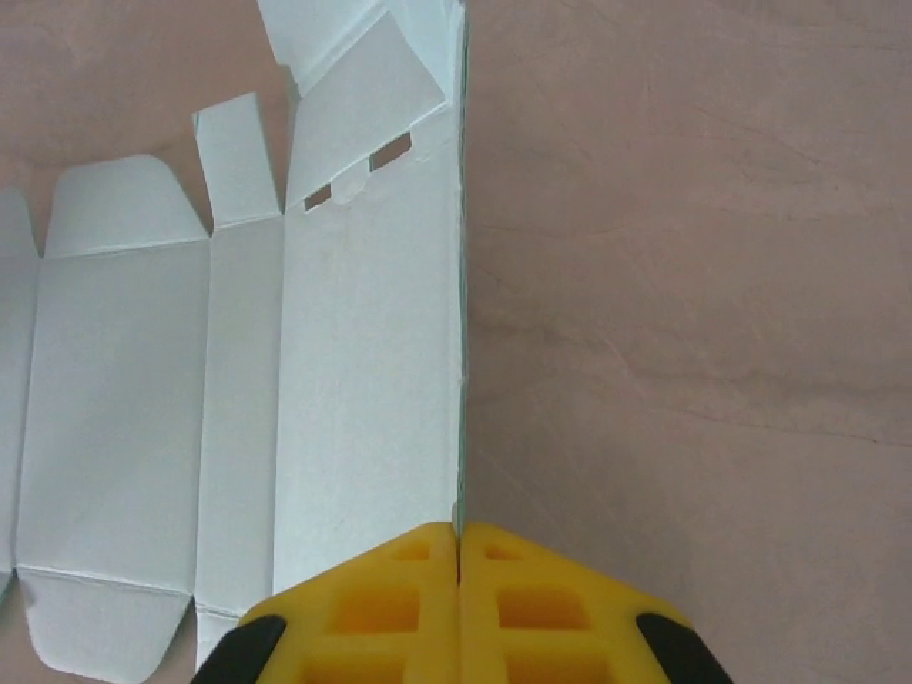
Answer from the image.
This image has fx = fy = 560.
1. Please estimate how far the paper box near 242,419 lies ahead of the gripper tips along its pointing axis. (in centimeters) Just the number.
10.0
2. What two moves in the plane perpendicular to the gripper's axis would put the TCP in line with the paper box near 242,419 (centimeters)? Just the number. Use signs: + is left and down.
[+7.6, +4.0]
